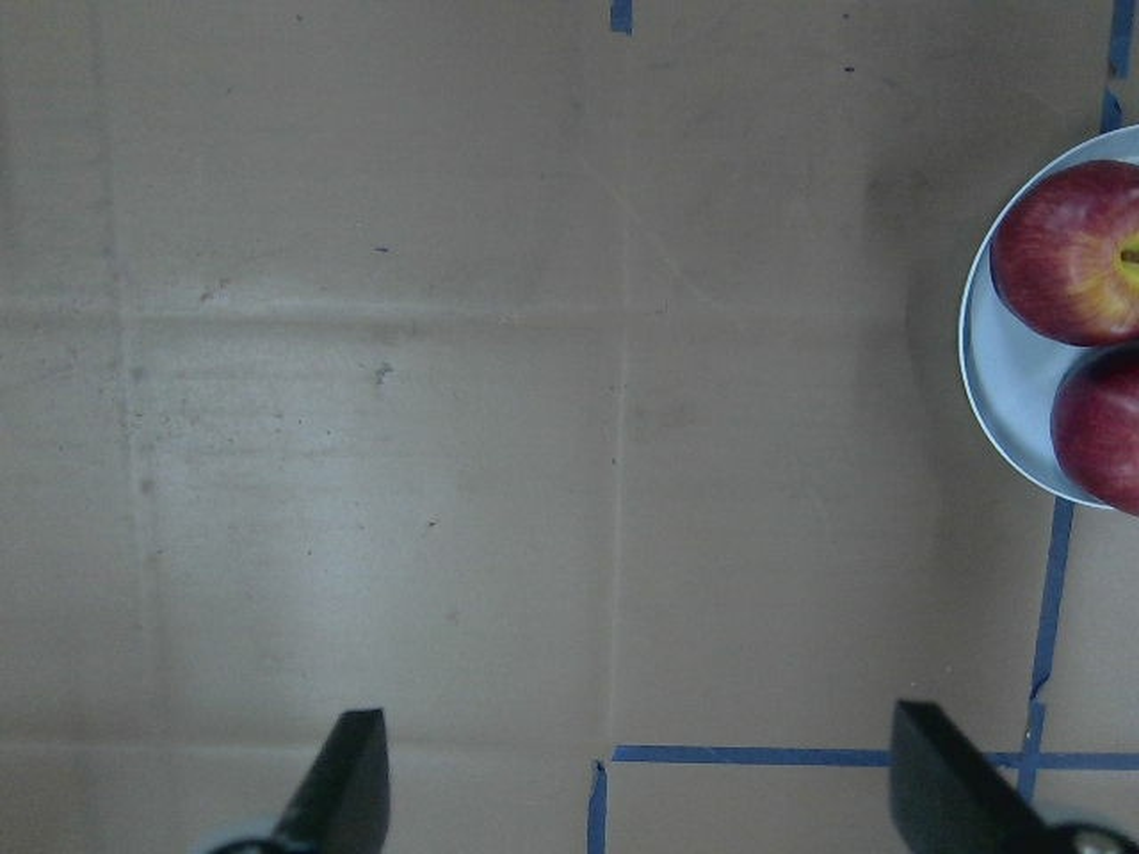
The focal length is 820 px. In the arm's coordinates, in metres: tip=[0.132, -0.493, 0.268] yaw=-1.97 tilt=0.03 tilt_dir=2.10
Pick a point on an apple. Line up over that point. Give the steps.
Apple: pixel (1065, 244)
Going straight down, the gripper lands at: (608, 478)
Gap right in the image ≈ 0.189 m
Gap up in the image ≈ 0.109 m
Image right, in the arm's axes = (cos(yaw), sin(yaw)) = (cos(-1.97), sin(-1.97)) = (-0.389, -0.921)
Image up, in the arm's axes = (-sin(yaw), cos(yaw)) = (0.921, -0.389)
Move = gap right · image right + gap up · image up = 0.189 · (-0.389, -0.921) + 0.109 · (0.921, -0.389) = (0.027, -0.216) m
Goal = tip + move = (0.132, -0.493) + (0.027, -0.216) = (0.159, -0.709) m
Length of the move = √(0.027² + (-0.216)²) = 0.218 m
Already lined up (within 0.02 m)? 0.218 ≥ 0.02, so no
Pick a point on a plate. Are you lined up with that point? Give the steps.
Plate: pixel (1015, 369)
Going straight down, the gripper lands at: (608, 478)
Gap right in the image ≈ 0.203 m
Gap up in the image ≈ 0.053 m
Image right, in the arm's axes = (cos(yaw), sin(yaw)) = (cos(-1.97), sin(-1.97)) = (-0.389, -0.921)
Image up, in the arm's axes = (-sin(yaw), cos(yaw)) = (0.921, -0.389)
Move = gap right · image right + gap up · image up = 0.203 · (-0.389, -0.921) + 0.053 · (0.921, -0.389) = (-0.030, -0.208) m
Goal = tip + move = (0.132, -0.493) + (-0.030, -0.208) = (0.102, -0.701) m
Length of the move = √((-0.030)² + (-0.208)²) = 0.210 m
Lined up (within 0.02 m)? 0.210 ≥ 0.02, so no
